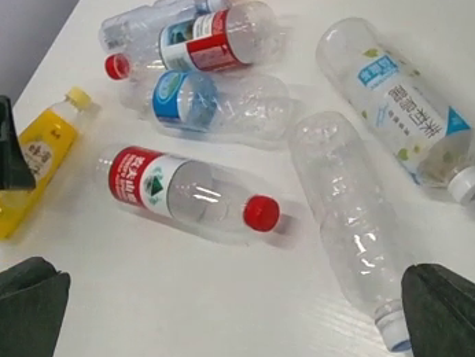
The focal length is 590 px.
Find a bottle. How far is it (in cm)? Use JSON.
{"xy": [419, 125], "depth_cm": 46.3}
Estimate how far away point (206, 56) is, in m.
0.66
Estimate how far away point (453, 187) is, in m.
0.45
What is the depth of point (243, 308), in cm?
54.1
